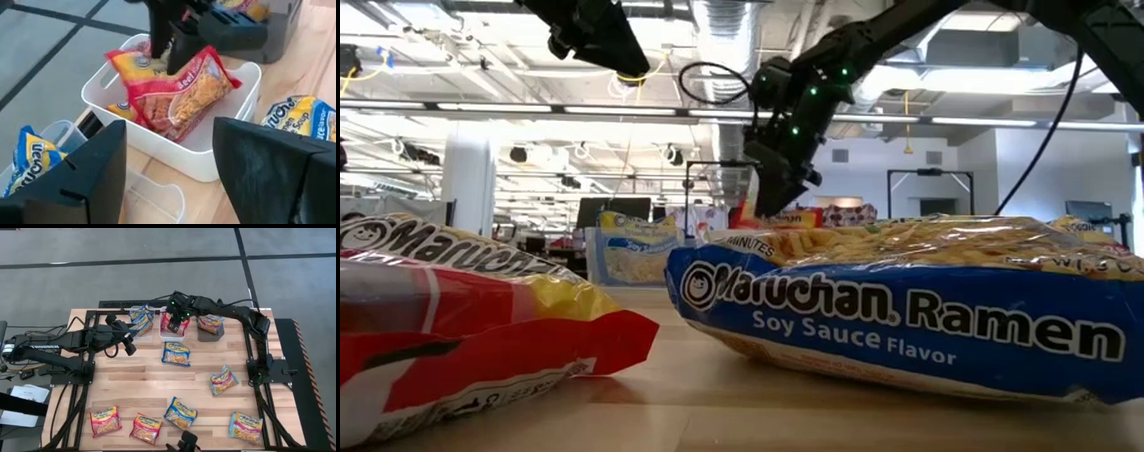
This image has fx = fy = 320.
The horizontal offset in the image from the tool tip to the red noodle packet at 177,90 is 3 centimetres right.
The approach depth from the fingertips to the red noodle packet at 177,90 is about 25 centimetres.
